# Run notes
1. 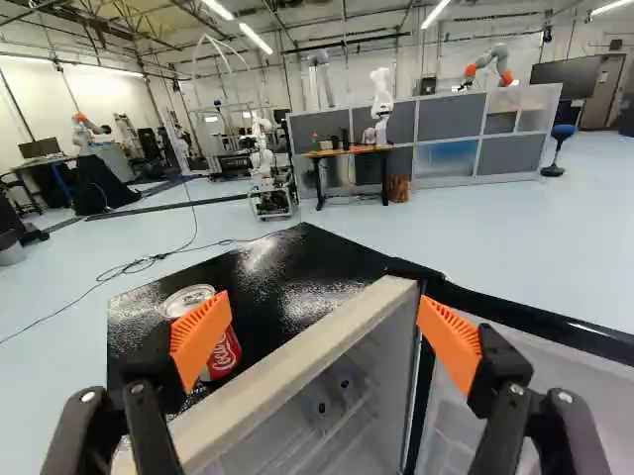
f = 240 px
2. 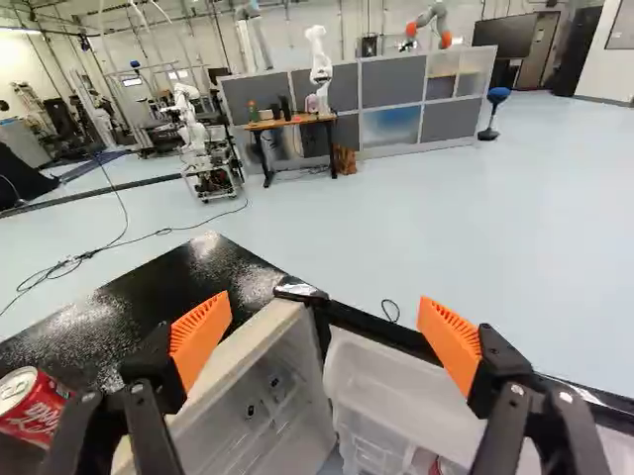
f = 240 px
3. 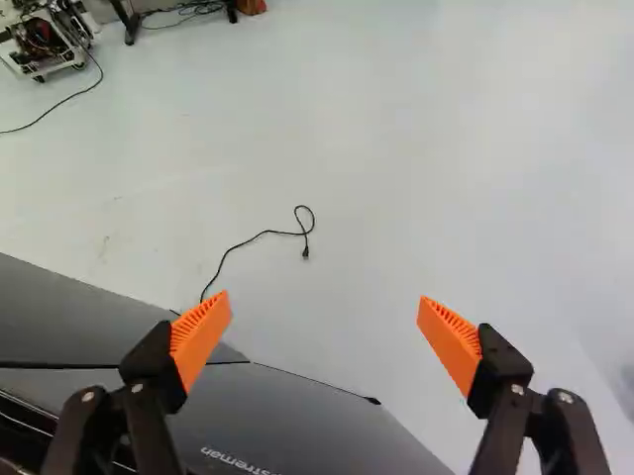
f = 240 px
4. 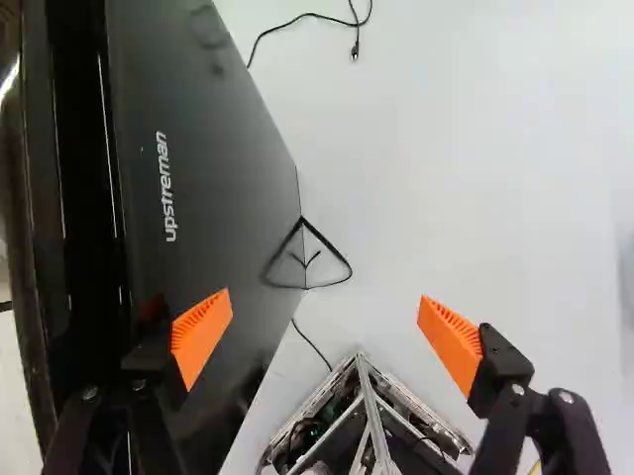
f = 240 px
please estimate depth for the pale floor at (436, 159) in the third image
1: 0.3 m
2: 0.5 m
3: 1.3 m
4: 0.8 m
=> 3
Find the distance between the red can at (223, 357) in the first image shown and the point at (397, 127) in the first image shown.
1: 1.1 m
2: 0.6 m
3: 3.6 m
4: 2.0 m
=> 3
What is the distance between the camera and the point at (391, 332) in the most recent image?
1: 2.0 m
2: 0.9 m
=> 2
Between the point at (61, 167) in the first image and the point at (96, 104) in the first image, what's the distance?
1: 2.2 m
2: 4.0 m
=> 1
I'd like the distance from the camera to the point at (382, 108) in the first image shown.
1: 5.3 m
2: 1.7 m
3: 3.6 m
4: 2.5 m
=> 4
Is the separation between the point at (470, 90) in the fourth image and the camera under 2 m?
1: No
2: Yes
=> 2
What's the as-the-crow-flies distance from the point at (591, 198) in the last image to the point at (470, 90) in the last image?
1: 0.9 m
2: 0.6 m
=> 2
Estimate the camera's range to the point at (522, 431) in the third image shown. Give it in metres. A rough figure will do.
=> 0.1 m.
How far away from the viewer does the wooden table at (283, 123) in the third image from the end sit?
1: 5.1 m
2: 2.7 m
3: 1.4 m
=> 2
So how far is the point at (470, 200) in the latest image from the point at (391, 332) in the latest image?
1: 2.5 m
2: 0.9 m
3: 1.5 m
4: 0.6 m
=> 4
